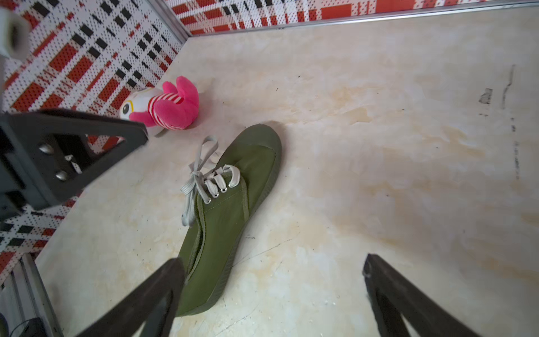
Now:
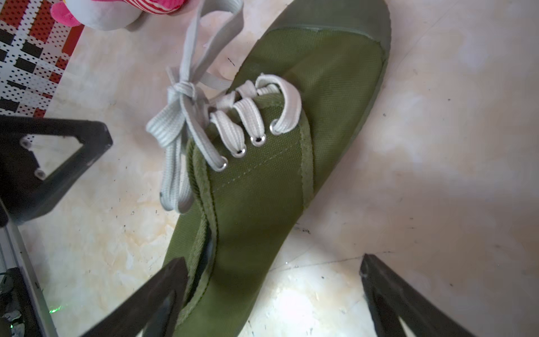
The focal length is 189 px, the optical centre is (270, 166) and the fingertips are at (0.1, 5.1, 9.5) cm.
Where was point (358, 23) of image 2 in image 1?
[265, 142]
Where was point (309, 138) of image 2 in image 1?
[245, 188]
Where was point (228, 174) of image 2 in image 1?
[211, 204]
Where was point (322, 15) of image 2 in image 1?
[252, 138]
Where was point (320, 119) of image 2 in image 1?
[250, 180]
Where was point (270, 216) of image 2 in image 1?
[229, 224]
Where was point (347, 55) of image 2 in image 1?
[260, 155]
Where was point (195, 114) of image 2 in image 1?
[199, 181]
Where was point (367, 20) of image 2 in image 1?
[268, 141]
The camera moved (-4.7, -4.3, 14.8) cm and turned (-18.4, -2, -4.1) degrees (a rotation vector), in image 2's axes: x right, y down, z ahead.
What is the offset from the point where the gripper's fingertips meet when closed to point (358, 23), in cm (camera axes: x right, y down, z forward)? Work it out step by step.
Same point in image 1: (265, 142)
Lens distortion: small
With the camera's turn undone = (265, 142) rotated by (18.4, 2, 4.1) degrees = (276, 75)
Disparity in x = 276 - 358 = -82 px
Pixels from centre = 276 - 270 = 6 px
Depth = (focal length * move right - pixels from centre * move ahead) / disparity = (189 * (-4.7) - 6 * 14.8) / (-82) = (-888.3 - 88.8) / (-82) = -977.1 / (-82) = 11.9 cm
Right of the camera ≈ 5.5 cm
Down from the camera ≈ -8.4 cm
From the fingertips = (right, down, depth) - fingertips = (5.5, -8.4, 11.9) - (0.1, 5.1, 9.5) = (5.4, -13.5, 2.4) cm
Between the fingers? no
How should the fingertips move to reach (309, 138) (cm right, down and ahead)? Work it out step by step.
Same point in image 1: (245, 188)
Lens distortion: small
With the camera's turn undone = (245, 188) rotated by (18.4, 2, 4.1) degrees = (252, 125)
Disparity in x = 252 - 309 = -57 px
Pixels from centre = 252 - 270 = -18 px
Depth = (focal length * move right - pixels from centre * move ahead) / disparity = (189 * (-4.7) - (-18) * 14.8) / (-57) = (-888.3 - (-266.4)) / (-57) = -621.9 / (-57) = 10.9 cm
Right of the camera = (x - centre x) * depth / focal length = (309 - 270) * 10.9 / 189 = 2.2 cm
Down from the camera = (y - centre y) * depth / focal length = (138 - 166) * 10.9 / 189 = -1.6 cm
From the fingertips = (right, down, depth) - fingertips = (2.2, -1.6, 10.9) - (0.1, 5.1, 9.5) = (2.1, -6.7, 1.4) cm
Between the fingers? no
